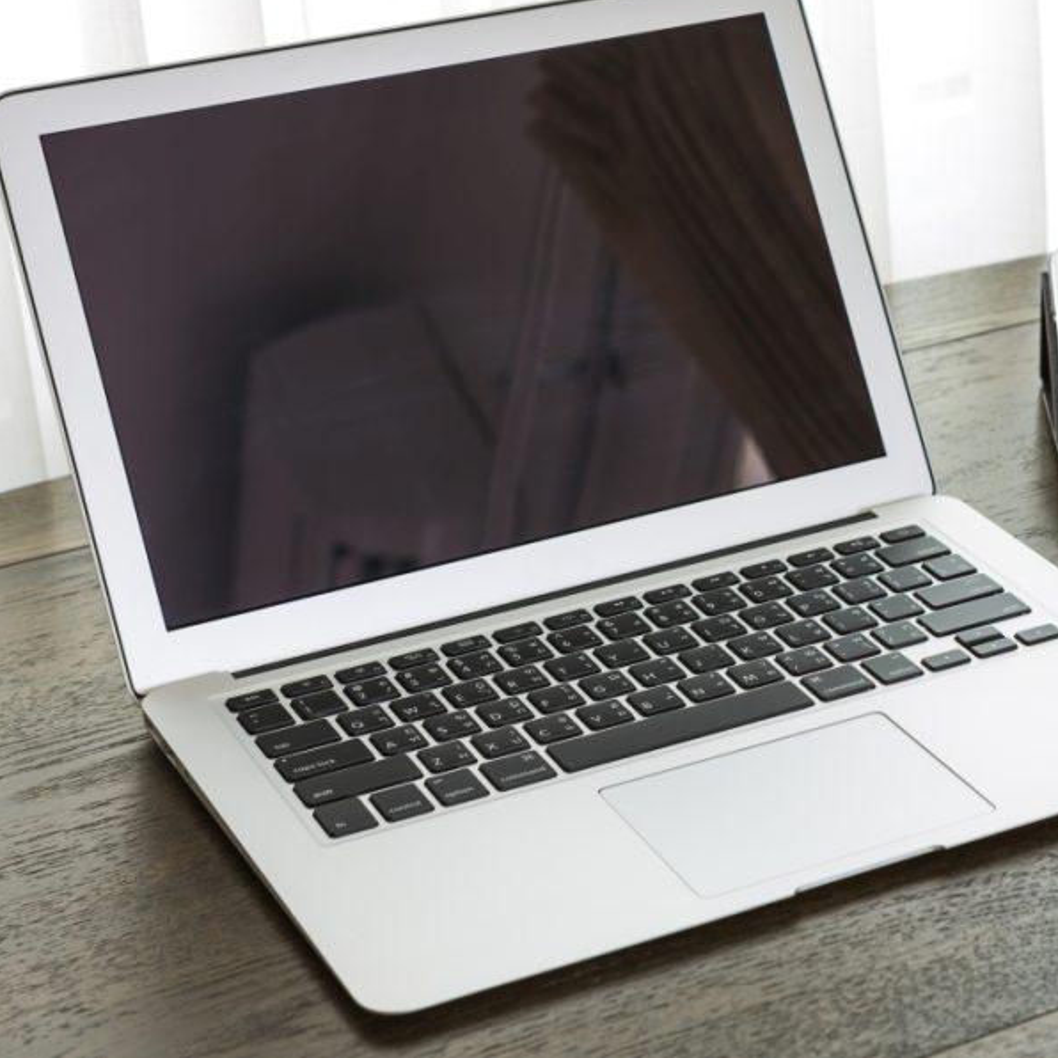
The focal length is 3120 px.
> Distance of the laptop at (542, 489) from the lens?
Approximately 107.7 cm.
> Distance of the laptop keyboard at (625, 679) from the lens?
Approximately 101.8 cm.
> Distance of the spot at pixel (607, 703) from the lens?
Approximately 100.5 cm.
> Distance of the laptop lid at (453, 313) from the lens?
Approximately 107.4 cm.
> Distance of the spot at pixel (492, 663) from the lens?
Approximately 102.5 cm.
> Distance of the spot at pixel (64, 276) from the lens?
Approximately 102.5 cm.
